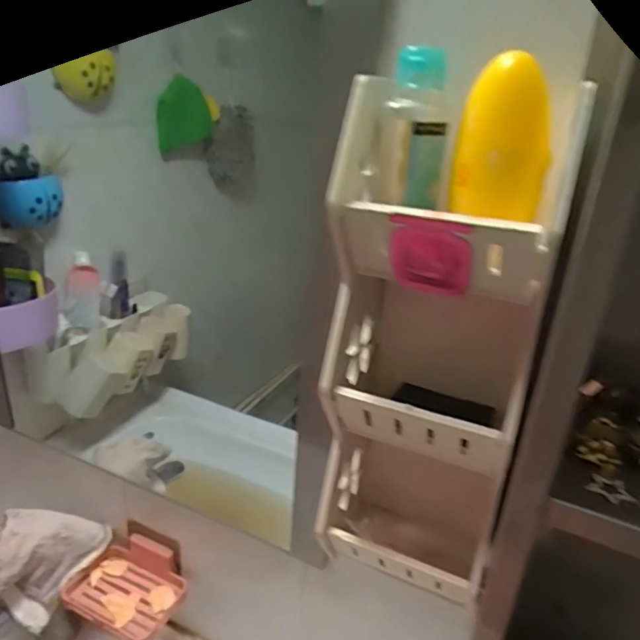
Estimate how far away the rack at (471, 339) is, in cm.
36.3
